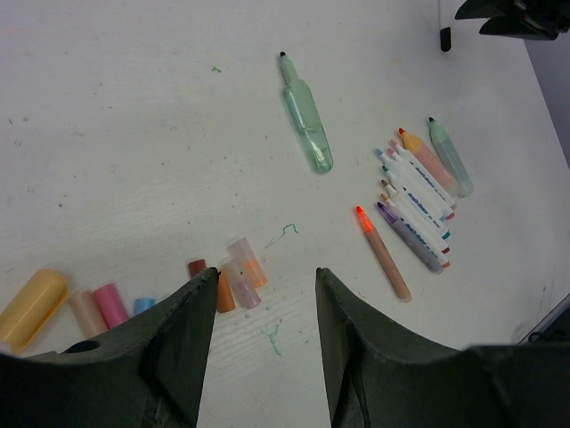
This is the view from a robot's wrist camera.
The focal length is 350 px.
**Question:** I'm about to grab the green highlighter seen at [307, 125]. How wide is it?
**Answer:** 0.026 metres.

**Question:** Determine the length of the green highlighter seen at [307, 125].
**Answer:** 0.119 metres.

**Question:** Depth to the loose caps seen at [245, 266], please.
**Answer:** 0.258 metres.

